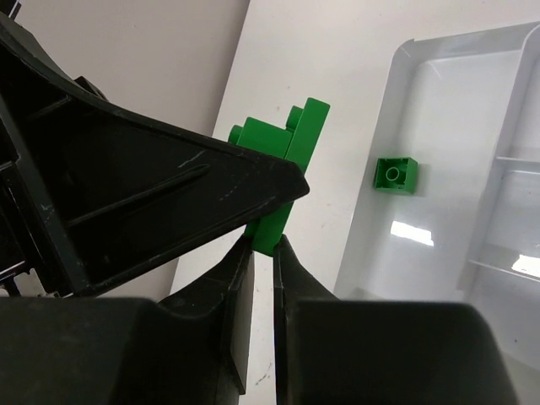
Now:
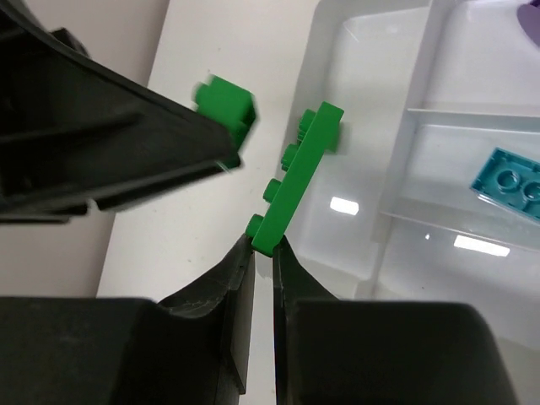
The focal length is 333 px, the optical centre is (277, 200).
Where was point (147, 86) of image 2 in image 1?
[216, 118]
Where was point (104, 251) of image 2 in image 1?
[171, 272]
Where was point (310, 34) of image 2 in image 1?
[389, 78]
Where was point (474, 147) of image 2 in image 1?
out of view
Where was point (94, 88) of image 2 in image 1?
moved
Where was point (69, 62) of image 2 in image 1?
moved
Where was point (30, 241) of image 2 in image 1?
hidden
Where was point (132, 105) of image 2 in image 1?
moved
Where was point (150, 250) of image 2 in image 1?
hidden
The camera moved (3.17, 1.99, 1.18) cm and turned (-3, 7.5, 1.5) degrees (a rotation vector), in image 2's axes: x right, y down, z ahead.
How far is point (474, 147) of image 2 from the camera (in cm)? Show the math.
Match in image 1: out of view, so can't triangulate
Depth by eye ≈ 24.5 cm
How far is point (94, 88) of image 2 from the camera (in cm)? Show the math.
Match in image 1: it moved, so can't triangulate
Depth by eye ≈ 12.7 cm
